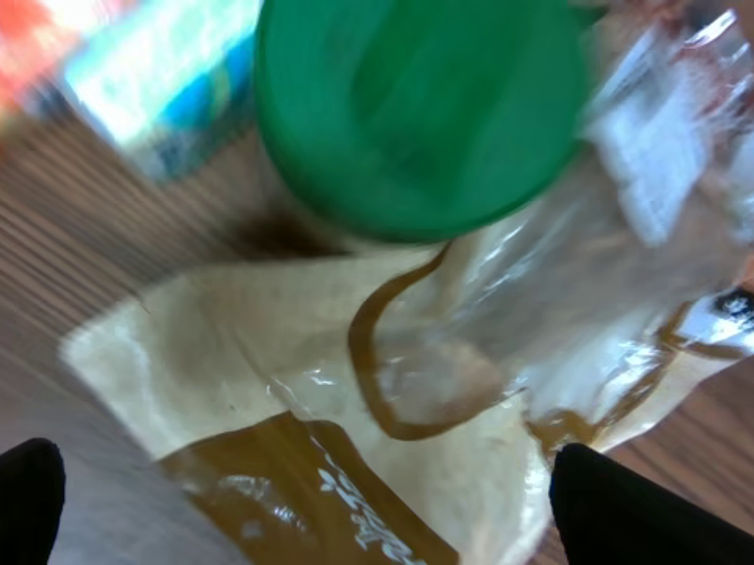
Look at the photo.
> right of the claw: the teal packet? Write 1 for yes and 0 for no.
0
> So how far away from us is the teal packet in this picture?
12.2 centimeters.
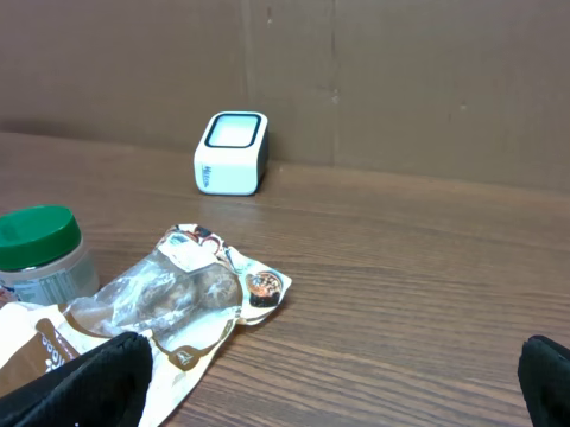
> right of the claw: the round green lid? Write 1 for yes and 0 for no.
0
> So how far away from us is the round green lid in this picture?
30.3 centimeters.
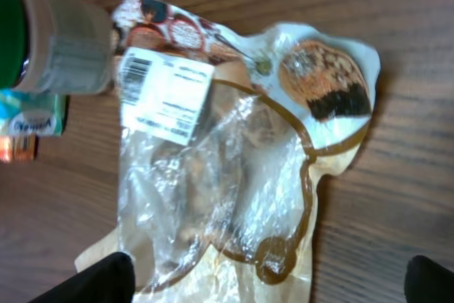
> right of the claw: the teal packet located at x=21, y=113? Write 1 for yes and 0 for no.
0
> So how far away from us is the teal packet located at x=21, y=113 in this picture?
24.1 centimeters.
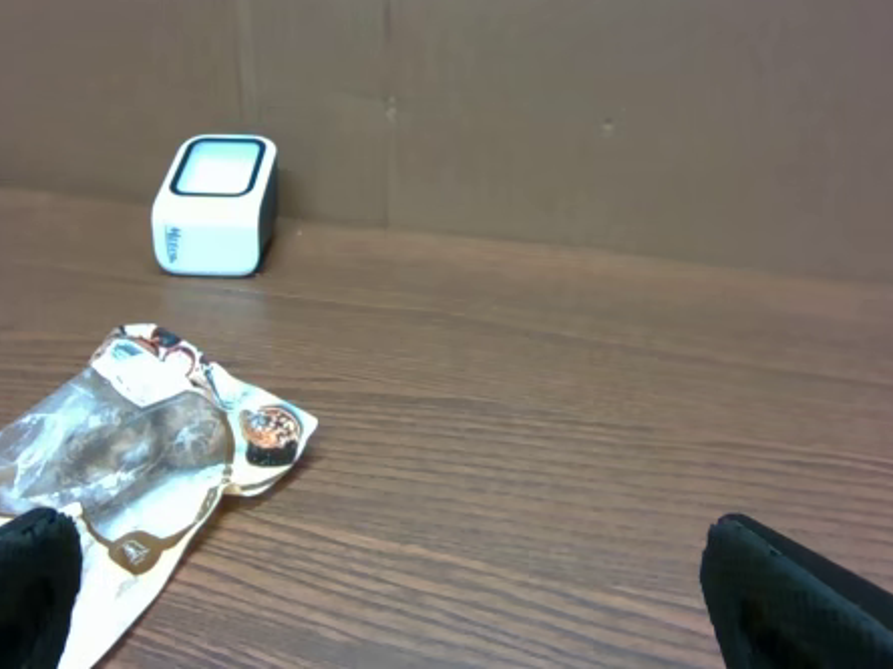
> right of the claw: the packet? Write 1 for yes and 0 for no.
0
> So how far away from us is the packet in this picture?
32.8 centimeters.
